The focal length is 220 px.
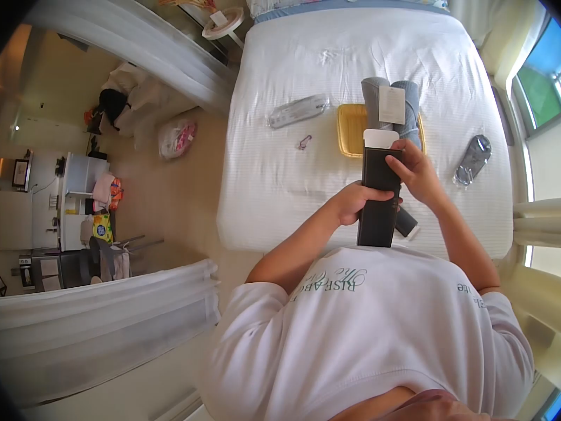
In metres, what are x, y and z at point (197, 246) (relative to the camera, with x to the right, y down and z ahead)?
(-0.775, 0.331, 1.882)

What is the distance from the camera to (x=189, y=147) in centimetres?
186.2

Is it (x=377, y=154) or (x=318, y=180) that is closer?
(x=377, y=154)

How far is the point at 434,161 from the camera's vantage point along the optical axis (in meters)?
0.678

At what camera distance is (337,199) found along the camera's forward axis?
1.222 feet

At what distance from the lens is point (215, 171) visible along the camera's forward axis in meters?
1.833

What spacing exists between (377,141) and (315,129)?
0.584m

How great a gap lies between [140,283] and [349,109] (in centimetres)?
129.0

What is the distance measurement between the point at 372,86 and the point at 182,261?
207.0 centimetres

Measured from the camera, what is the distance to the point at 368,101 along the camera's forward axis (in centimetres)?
67.5

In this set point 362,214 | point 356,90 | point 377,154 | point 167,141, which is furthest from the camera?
point 167,141

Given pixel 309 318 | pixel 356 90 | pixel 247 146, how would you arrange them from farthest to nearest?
1. pixel 247 146
2. pixel 356 90
3. pixel 309 318

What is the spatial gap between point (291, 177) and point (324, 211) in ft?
1.760

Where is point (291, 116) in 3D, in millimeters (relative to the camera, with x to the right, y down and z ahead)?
(45, -426, 909)

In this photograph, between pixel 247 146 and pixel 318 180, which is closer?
pixel 318 180

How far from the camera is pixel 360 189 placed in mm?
348

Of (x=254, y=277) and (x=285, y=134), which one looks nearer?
(x=254, y=277)

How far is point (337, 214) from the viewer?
1.227ft

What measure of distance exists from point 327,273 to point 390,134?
27.7 cm

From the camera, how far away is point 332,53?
858 mm

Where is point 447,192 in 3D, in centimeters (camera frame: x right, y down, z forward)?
(64.2, -7.7, 64.9)

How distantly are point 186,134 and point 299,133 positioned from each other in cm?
141.2

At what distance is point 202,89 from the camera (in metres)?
1.227
